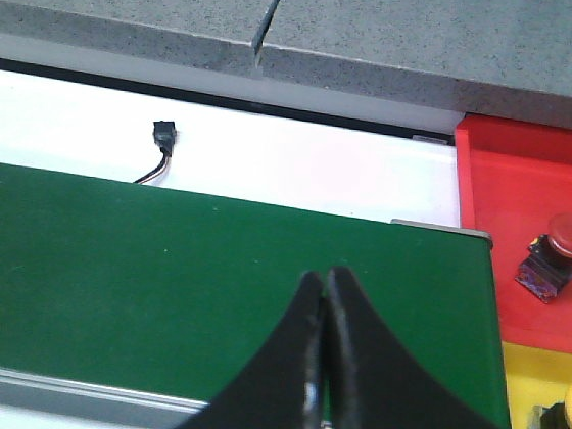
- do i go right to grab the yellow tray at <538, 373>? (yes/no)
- Yes
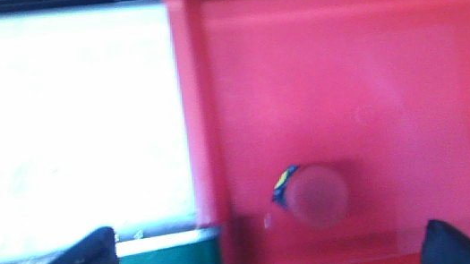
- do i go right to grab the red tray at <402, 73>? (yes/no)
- Yes
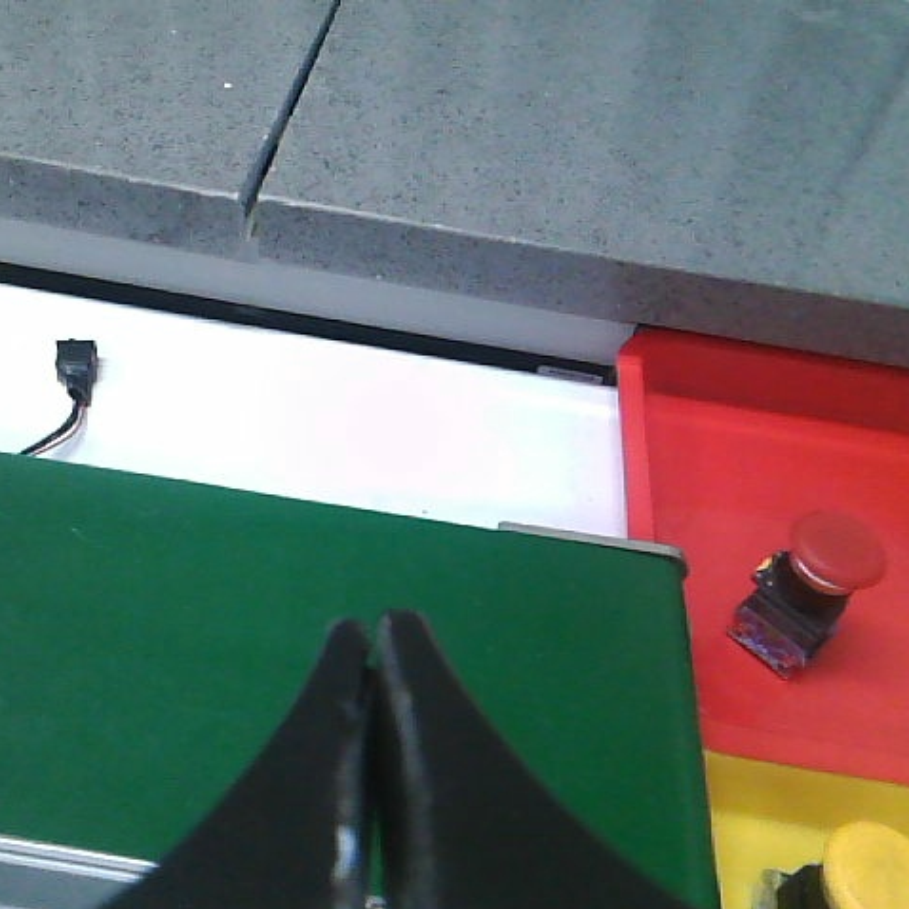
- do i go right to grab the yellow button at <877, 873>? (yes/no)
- Yes
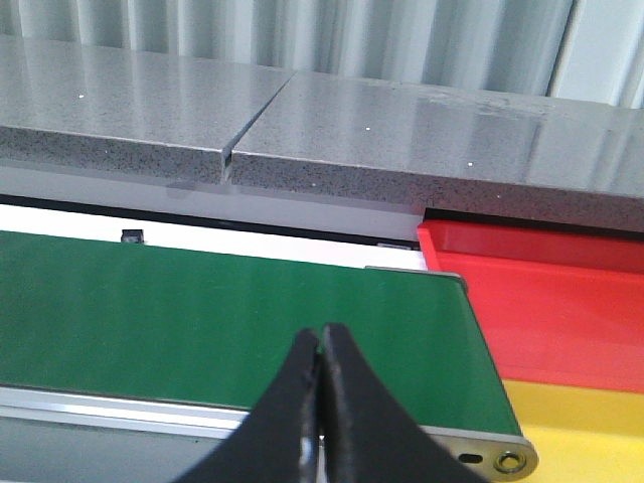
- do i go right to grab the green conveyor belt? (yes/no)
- No
